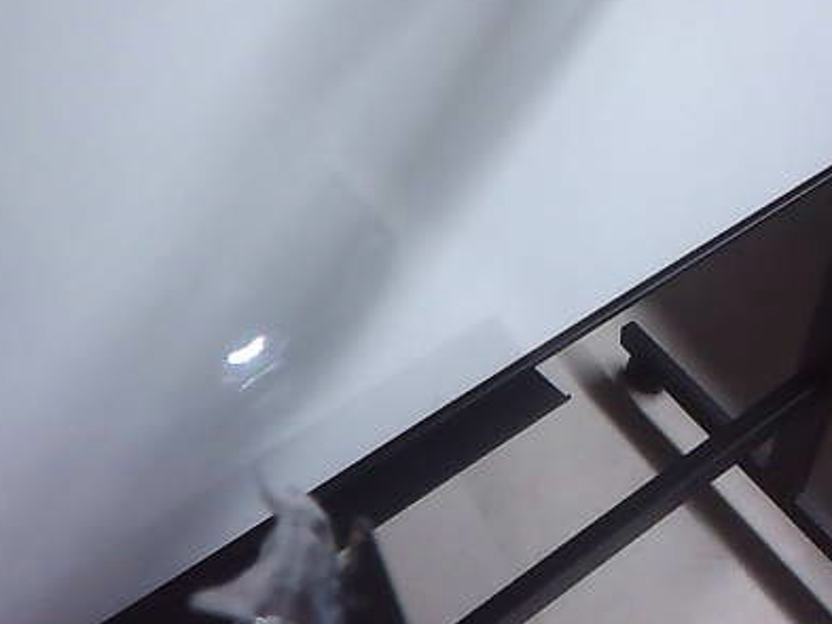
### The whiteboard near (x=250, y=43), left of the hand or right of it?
left

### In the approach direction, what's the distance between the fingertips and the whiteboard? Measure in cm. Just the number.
24.8

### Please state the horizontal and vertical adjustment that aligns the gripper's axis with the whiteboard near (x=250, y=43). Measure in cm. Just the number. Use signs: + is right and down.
[-5.4, 4.2]

